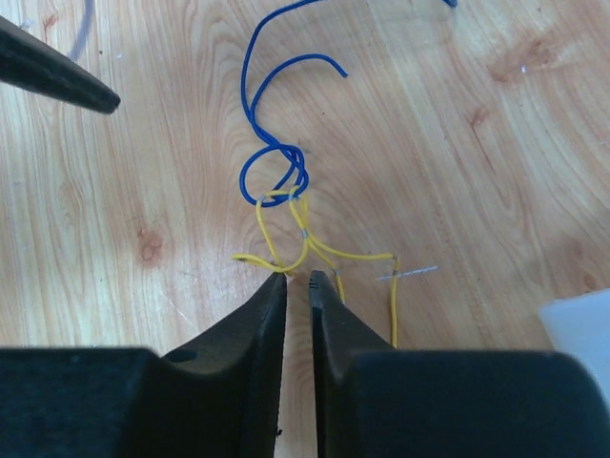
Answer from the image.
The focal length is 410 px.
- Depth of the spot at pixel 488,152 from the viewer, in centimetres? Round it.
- 15 centimetres
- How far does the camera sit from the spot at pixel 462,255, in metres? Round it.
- 0.15 metres
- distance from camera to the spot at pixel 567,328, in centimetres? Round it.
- 11 centimetres
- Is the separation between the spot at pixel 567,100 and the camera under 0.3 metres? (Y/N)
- Y
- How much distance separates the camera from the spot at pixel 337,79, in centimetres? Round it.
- 17 centimetres
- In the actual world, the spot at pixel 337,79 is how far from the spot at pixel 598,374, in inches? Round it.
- 5 inches
